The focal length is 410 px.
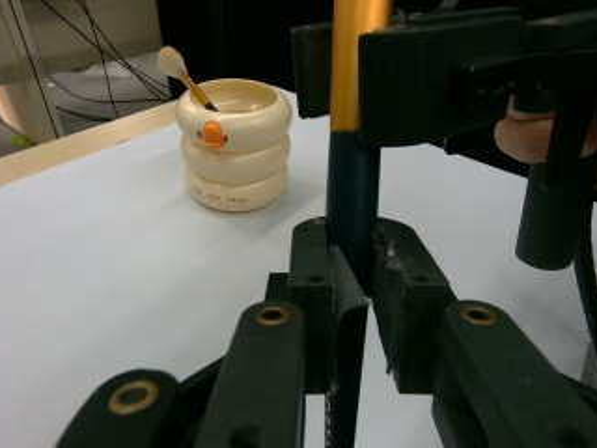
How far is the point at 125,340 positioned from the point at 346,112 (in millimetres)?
254

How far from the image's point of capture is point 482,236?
0.390m

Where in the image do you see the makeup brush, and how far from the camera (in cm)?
[351, 112], 8.1 cm

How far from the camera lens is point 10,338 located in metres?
0.274

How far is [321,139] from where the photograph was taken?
525 mm

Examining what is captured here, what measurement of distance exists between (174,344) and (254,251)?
0.107m

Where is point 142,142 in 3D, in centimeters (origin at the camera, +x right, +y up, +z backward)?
(-18.4, 9.6, -48.8)

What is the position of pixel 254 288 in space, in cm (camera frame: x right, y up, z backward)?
(-3.4, -5.0, -32.0)

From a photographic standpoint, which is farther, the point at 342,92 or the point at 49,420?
the point at 49,420

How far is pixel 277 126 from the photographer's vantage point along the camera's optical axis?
0.351 metres

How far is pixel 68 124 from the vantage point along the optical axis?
1883mm

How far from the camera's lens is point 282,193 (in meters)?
0.423

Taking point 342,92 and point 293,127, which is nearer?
point 342,92

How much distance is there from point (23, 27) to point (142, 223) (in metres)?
1.406

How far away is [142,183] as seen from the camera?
1.385 ft

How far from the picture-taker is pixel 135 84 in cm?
205.8

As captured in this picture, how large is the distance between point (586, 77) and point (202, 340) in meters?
0.259

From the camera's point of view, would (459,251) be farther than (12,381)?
Yes
